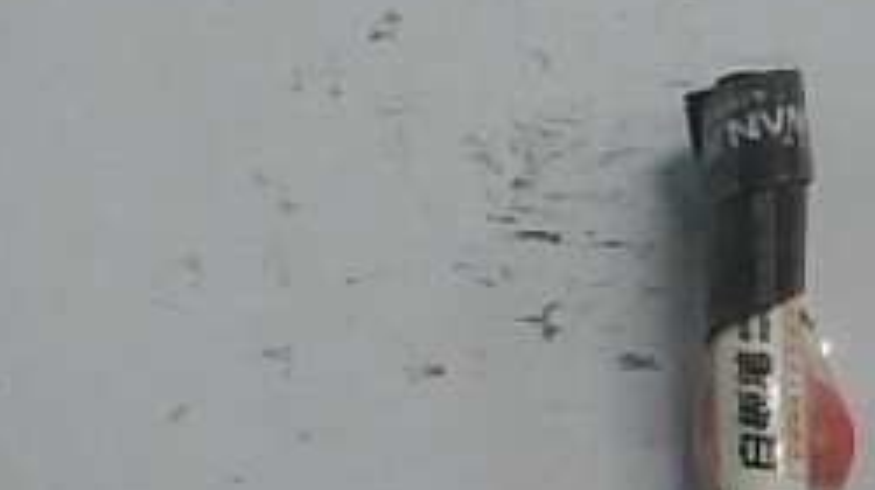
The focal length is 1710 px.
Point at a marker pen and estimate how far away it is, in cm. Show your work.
Location: (764, 383)
Edges: (710, 395), (811, 389)
Apparent size = √((811 - 710)² + (395 - 389)²) = 101 px
Actual size ≈ 1.8 cm
Depth = focal length · actual size / apparent size = 1710 · 1.8 / 101 = 30.5 cm
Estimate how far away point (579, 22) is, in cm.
33.4
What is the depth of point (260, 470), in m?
0.327
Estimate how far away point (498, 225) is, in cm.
33.0
